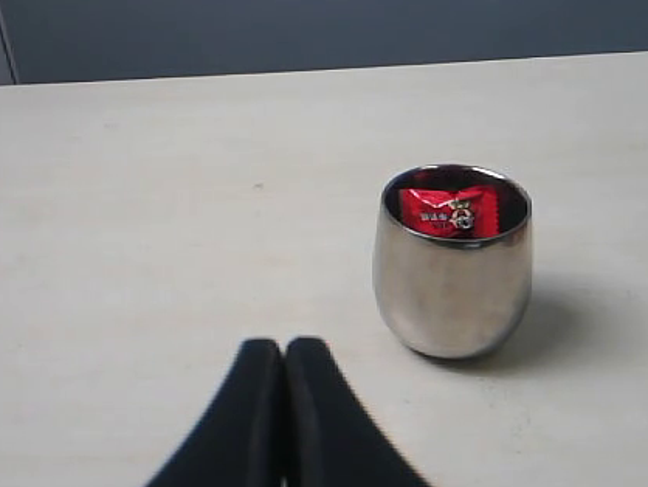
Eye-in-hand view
How far is the surface at x=594, y=3 from me, looking through this camera? In centimetres, please. Leave out the unit.
Answer: 97.8
How far is the surface at x=496, y=225 from me, looking through this camera? In centimetres, please. Leave out the unit.
Answer: 40.3
How far is the surface at x=13, y=55 from me, looking through this camera? In centimetres, please. Leave out the unit.
Answer: 97.8
How far is the surface at x=644, y=466 from me, looking through this camera? In centimetres, please. Leave out the unit.
Answer: 35.0
How far is the surface at x=623, y=194 from me, looking through this camera? In centimetres, please. Leave out the unit.
Answer: 53.2
How far is the surface at x=51, y=34 from me, looking through this camera? In centimetres, please. Leave out the unit.
Answer: 96.7
How much distance separates the camera from the surface at x=492, y=53? In centimetres, please. Leave out the unit.
Answer: 101.8
What is the distance between the surface at x=623, y=194 and the surface at x=492, y=53, measured point to point? In centimetres, please. Leave out the unit.
Answer: 53.3
